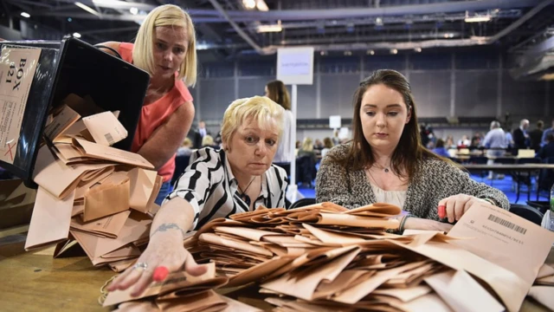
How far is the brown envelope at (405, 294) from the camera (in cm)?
59.4
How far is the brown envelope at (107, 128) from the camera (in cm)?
104.0
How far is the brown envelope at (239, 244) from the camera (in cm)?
78.8
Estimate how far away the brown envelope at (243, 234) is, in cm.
80.0
